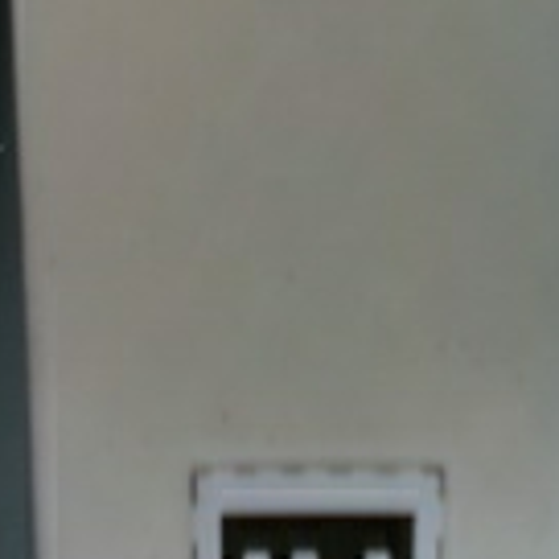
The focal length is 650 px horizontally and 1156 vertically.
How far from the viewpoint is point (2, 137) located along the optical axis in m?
0.233

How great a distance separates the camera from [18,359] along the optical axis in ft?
0.807

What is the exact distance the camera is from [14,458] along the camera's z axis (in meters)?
0.253

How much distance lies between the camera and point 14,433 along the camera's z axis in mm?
251

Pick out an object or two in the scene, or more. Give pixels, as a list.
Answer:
- panel [289, 195]
